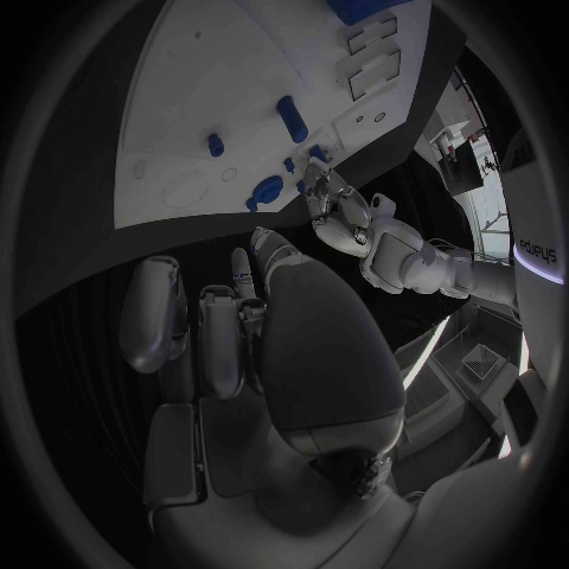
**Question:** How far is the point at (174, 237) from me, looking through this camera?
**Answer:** ~25.9 cm

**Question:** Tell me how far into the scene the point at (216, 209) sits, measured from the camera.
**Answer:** ~25.9 cm

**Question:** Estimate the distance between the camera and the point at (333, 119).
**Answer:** ~17.5 cm

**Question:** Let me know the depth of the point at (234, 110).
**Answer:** ~10.0 cm

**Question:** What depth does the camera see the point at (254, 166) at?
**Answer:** ~20.9 cm

